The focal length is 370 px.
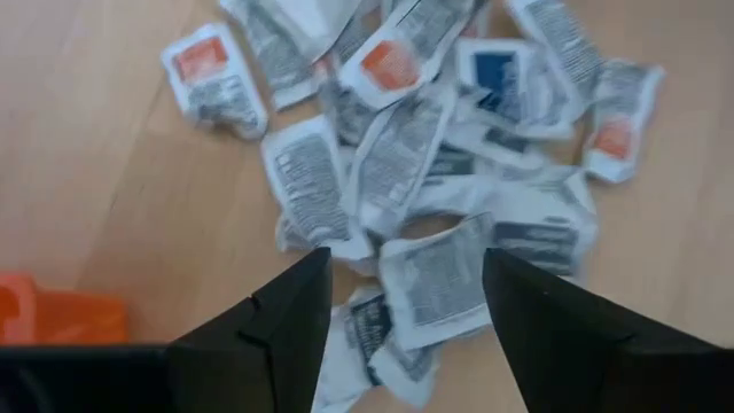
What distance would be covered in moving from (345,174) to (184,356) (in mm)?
108

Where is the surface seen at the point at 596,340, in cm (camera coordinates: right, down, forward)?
(3.6, 2.1, 5.8)

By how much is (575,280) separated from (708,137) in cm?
9.4

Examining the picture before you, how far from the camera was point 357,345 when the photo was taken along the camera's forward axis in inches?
5.81

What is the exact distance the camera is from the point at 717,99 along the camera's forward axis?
6.79 inches

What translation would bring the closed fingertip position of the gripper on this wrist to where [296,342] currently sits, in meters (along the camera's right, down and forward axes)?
(-0.025, 0.009, -0.035)

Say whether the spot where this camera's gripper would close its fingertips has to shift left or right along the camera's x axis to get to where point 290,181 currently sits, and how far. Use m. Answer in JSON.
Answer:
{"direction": "left", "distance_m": 0.042}

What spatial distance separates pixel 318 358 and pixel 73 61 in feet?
0.559

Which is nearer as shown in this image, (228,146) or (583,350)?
(583,350)

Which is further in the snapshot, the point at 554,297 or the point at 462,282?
the point at 462,282

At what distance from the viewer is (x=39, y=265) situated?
0.514ft

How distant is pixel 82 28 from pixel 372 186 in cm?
14.8

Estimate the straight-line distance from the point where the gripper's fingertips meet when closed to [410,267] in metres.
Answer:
0.039

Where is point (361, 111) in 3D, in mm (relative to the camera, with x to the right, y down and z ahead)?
(-3, -37, 146)

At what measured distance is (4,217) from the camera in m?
0.158

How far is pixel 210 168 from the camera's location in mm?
161

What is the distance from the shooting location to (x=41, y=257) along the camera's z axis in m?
0.157

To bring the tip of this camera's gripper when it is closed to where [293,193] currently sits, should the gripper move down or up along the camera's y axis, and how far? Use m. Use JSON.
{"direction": "up", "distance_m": 0.024}

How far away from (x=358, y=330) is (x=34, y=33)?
19.1 cm

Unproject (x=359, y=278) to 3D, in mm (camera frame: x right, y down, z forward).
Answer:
(-4, 29, 154)

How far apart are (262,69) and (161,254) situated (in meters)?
0.090

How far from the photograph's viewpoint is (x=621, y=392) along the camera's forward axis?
0.174ft

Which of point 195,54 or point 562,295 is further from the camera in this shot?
point 195,54

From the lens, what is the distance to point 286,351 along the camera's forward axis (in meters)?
0.069

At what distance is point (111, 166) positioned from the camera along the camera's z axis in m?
0.161
